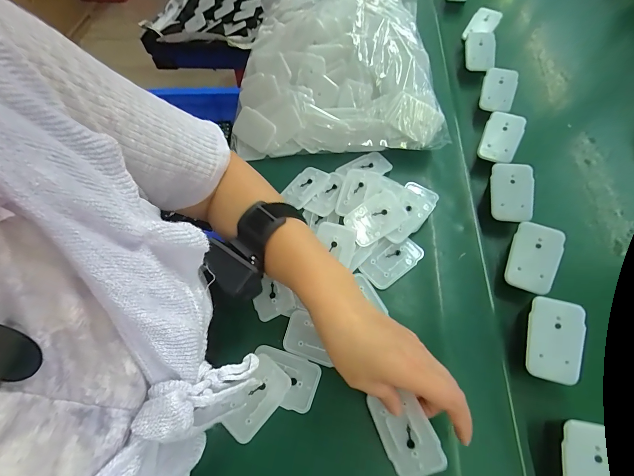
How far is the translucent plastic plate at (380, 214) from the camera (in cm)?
35.5
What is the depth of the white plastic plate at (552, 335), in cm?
26.8
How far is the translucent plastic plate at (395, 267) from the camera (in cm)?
34.4
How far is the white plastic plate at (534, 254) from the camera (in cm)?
30.6
